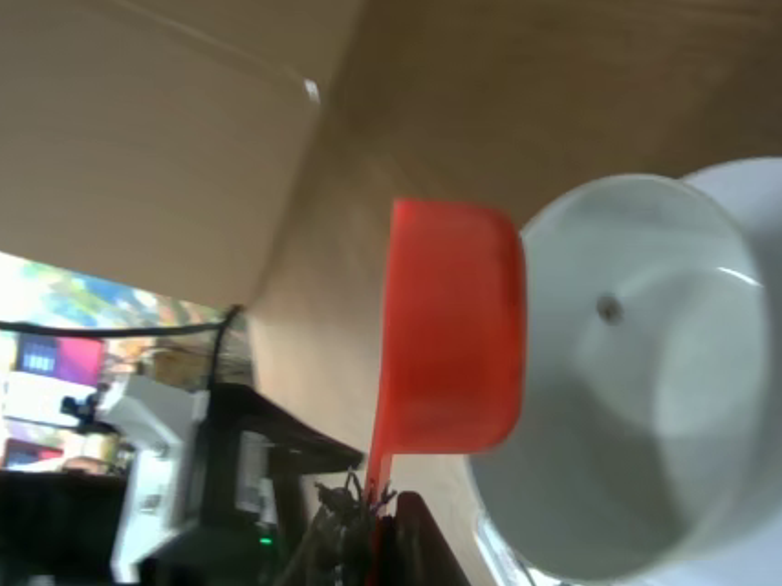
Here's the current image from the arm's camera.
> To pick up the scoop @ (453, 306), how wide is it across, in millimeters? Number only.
27
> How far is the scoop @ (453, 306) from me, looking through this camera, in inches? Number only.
4.6
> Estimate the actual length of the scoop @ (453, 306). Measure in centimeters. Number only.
5.2
